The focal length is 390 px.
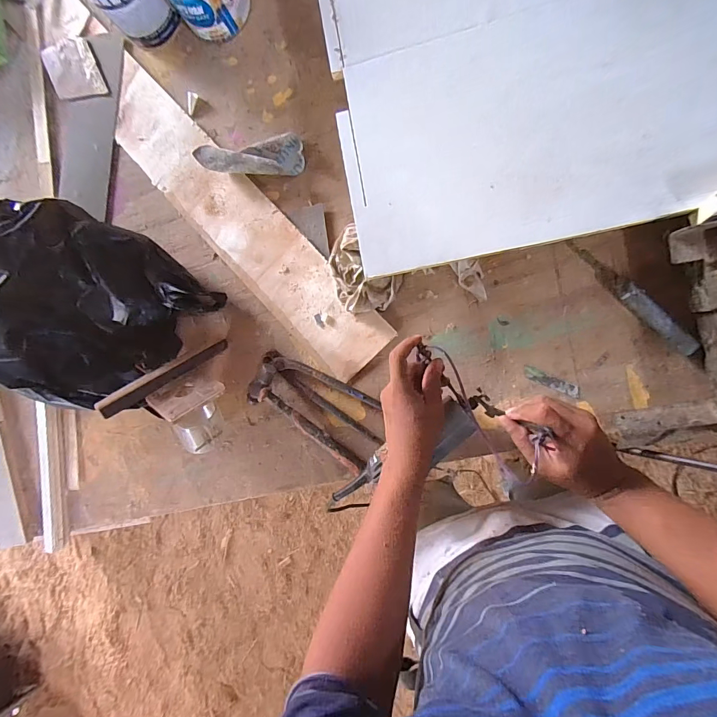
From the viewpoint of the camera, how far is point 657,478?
1.220 metres

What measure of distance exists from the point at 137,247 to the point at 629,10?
707 mm

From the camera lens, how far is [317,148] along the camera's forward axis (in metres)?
0.598

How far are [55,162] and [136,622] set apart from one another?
1700 millimetres

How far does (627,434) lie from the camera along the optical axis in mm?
524

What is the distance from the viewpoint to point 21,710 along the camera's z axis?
1.607m

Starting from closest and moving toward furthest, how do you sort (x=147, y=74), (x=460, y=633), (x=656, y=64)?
(x=460, y=633) → (x=656, y=64) → (x=147, y=74)

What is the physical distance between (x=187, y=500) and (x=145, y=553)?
1.154 m

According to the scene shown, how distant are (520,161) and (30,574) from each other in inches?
88.09

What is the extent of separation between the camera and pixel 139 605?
5.115 ft

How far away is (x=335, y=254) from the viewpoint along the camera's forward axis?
0.597 m

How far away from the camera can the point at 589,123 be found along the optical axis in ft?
1.547

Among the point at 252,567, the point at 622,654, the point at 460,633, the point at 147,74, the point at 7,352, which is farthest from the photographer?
the point at 252,567

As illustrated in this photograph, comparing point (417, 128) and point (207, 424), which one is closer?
point (417, 128)

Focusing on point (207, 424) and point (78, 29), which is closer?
point (207, 424)

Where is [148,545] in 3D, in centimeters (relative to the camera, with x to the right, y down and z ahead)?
(-83.9, 74.5, 154.6)

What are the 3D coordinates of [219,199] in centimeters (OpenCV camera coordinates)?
(-22.7, -25.9, 63.3)

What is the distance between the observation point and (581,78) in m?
0.466

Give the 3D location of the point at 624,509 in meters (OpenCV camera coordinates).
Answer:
(0.279, 0.159, 0.407)

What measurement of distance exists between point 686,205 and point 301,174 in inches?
20.04

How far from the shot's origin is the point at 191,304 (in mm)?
640

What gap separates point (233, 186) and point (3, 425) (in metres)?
0.625
